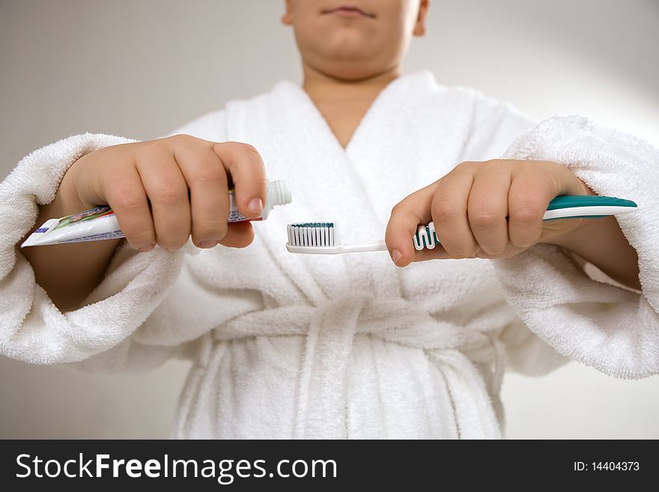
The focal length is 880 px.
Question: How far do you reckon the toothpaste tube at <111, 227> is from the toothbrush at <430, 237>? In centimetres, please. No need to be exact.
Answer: Close to 17 centimetres.

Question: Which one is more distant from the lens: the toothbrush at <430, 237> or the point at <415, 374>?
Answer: The point at <415, 374> is deeper.

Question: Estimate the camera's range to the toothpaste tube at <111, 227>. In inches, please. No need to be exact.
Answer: The depth is 18 inches.

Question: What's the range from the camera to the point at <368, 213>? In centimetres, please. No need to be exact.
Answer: Looks like 60 centimetres.

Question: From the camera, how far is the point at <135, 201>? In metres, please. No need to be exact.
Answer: 0.44 metres.

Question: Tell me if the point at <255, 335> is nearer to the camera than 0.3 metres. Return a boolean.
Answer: false

